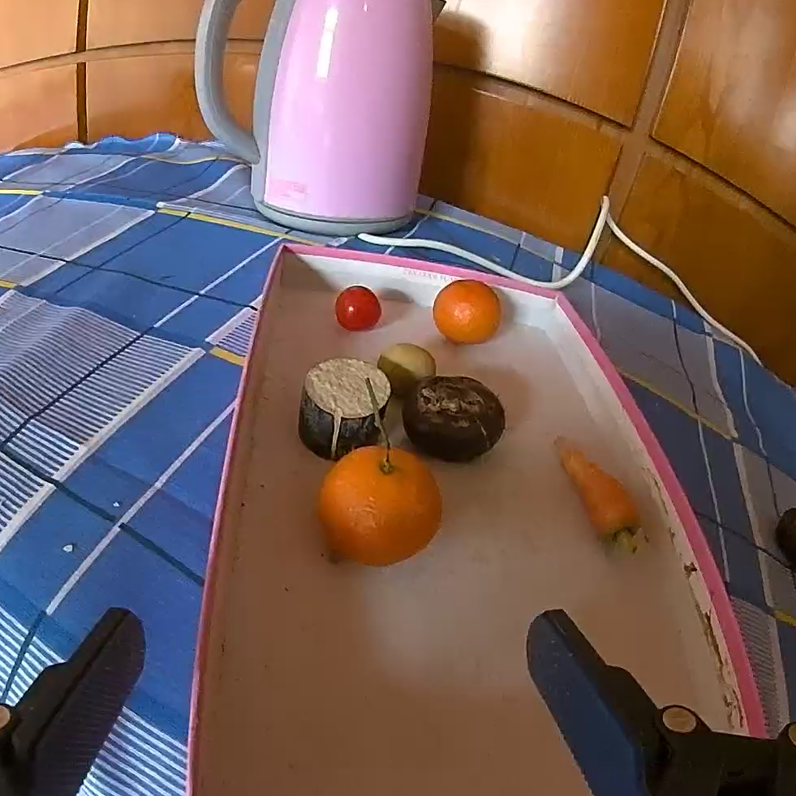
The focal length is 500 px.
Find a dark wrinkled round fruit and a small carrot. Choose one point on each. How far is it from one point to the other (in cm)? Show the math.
Dark wrinkled round fruit: pixel (453, 419), depth ≈ 20.0 cm
Small carrot: pixel (611, 510), depth ≈ 18.7 cm
Difference in the image plane ≈ 7.8 cm
Depth difference = 20.0 - 18.7 = 1.3 cm
Distance = sqrt(difference in the image plane^2 + depth difference^2) = sqrt(7.8^2 + 1.3^2) = 7.9 cm
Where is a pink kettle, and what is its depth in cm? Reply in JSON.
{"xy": [345, 74], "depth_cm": 27.8}
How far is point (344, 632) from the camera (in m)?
0.15
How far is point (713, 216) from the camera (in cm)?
36.0
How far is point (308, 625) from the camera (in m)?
0.15
